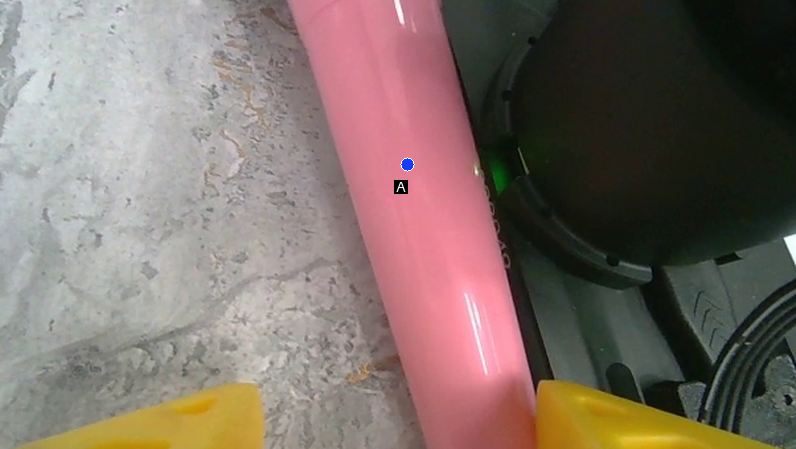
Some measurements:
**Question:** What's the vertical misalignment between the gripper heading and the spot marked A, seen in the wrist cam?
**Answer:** 40 mm up

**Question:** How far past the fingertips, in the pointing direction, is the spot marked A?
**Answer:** Approximately 21 mm

